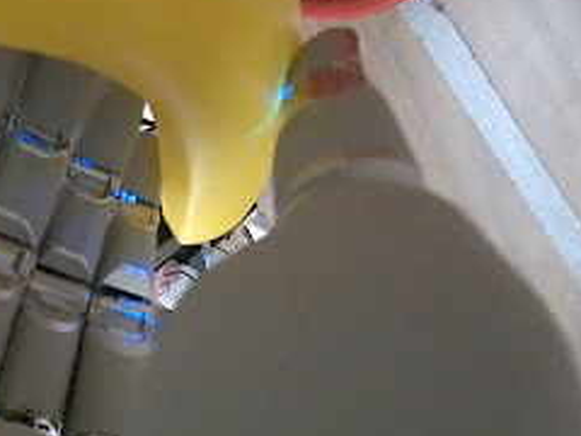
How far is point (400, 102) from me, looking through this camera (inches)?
12.1 inches
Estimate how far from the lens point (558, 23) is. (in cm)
23.4 centimetres
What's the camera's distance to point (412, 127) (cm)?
31.2 centimetres
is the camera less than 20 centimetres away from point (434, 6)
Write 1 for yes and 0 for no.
0
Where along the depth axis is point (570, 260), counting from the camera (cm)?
29.9 centimetres
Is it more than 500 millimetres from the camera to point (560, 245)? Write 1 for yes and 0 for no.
0
